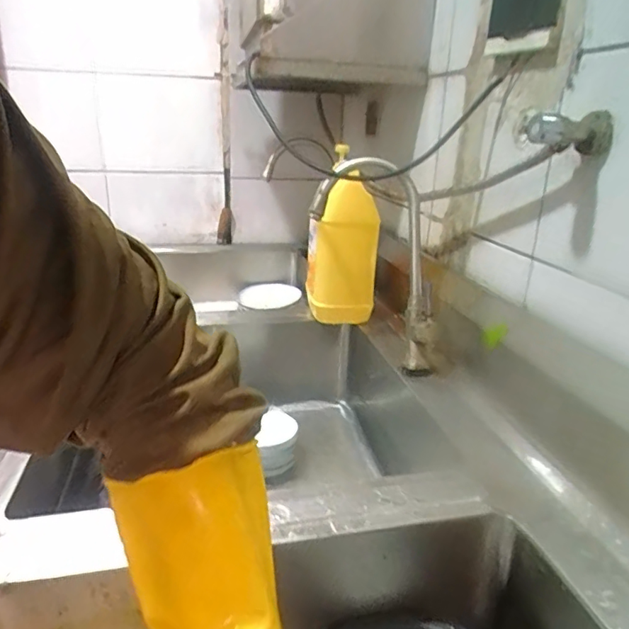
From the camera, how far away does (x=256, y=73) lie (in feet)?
3.107

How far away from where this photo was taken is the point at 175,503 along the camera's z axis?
32.2 centimetres

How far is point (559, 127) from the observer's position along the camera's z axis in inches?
23.37

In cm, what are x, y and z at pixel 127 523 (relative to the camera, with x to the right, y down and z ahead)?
(-11.7, 13.0, 33.0)

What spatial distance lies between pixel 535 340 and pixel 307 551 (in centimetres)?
38.6

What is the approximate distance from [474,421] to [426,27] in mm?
805

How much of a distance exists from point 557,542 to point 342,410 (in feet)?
1.824

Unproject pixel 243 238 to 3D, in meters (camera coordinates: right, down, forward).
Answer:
(-0.219, -0.235, 1.634)

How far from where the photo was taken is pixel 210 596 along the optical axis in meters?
0.313

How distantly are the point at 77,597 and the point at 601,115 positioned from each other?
0.726 meters

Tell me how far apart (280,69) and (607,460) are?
31.22 inches

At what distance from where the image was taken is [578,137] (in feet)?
2.015

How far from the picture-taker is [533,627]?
53.3 centimetres

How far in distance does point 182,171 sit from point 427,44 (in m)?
0.789

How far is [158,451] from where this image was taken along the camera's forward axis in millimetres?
299

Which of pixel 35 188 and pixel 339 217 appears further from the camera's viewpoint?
pixel 339 217

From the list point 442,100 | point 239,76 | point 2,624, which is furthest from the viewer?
point 239,76

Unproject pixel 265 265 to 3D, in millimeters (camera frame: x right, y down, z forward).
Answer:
(-150, -148, 1616)

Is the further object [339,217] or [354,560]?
[339,217]

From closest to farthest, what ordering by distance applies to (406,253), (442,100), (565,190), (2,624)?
(2,624)
(565,190)
(442,100)
(406,253)

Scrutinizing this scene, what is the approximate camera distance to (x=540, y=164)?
70.8 cm

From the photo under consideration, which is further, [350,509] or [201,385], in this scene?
[350,509]

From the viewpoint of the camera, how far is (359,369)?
1.072 m
